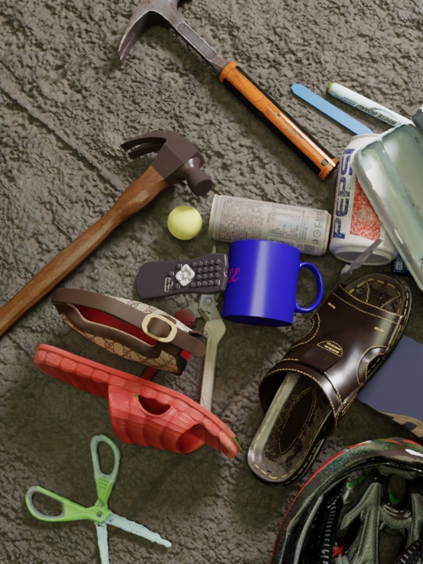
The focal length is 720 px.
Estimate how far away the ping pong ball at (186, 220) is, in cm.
83.4
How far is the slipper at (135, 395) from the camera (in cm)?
76.7
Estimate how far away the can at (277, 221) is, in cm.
82.7
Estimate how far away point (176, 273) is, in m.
0.806
